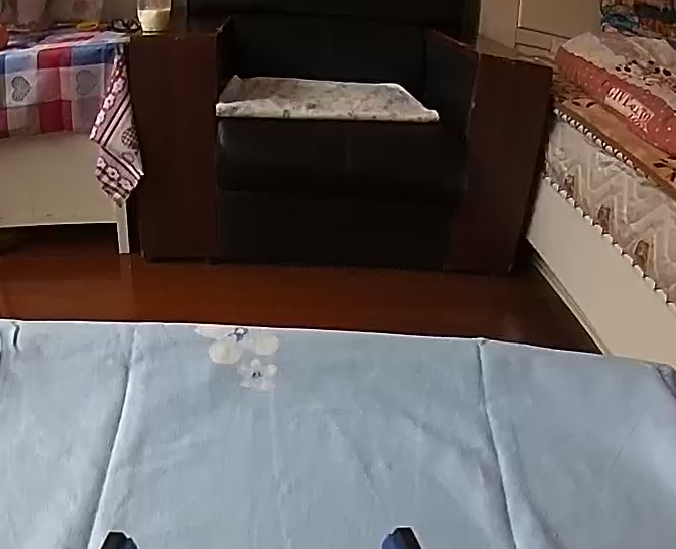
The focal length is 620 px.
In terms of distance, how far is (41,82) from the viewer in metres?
1.217

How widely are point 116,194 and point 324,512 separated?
3.925 ft

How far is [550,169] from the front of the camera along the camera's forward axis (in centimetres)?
140.4

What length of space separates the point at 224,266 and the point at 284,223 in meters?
0.189

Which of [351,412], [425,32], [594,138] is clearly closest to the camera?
[351,412]

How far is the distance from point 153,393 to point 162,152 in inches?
41.91

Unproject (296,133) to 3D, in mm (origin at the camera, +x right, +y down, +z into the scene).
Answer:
(-82, -302, 1303)

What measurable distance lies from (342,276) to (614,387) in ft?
3.662

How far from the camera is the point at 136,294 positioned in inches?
52.69

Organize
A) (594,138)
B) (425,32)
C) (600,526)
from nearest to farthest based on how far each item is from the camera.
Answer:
1. (600,526)
2. (594,138)
3. (425,32)

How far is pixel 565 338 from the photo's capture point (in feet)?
4.435

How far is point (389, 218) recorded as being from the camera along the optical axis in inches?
56.27

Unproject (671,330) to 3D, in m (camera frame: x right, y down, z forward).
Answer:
(0.573, 0.071, 0.956)

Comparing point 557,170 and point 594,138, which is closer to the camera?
point 594,138

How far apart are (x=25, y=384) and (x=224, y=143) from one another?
1020mm

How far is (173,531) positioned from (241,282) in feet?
3.809

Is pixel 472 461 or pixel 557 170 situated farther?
pixel 557 170

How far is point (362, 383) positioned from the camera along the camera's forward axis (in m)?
0.360

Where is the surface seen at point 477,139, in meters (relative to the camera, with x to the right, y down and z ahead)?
(0.316, -0.312, 1.371)

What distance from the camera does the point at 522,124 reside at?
53.65 inches

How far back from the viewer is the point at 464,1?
175.8 cm

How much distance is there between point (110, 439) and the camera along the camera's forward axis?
30.5 cm

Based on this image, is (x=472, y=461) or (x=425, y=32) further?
(x=425, y=32)
